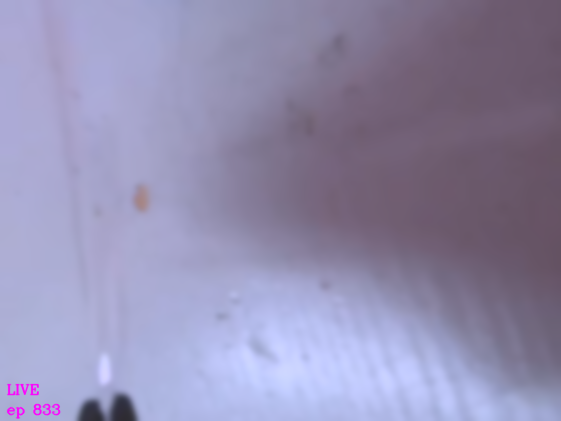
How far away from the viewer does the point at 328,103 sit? 106 mm
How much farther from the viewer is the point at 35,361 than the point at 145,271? 44 mm
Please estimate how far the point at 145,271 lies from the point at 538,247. 93 mm
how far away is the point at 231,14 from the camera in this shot 108 mm
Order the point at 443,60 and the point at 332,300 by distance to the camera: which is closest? the point at 443,60
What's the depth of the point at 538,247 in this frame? 101 mm
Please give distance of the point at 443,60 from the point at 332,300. 52 mm
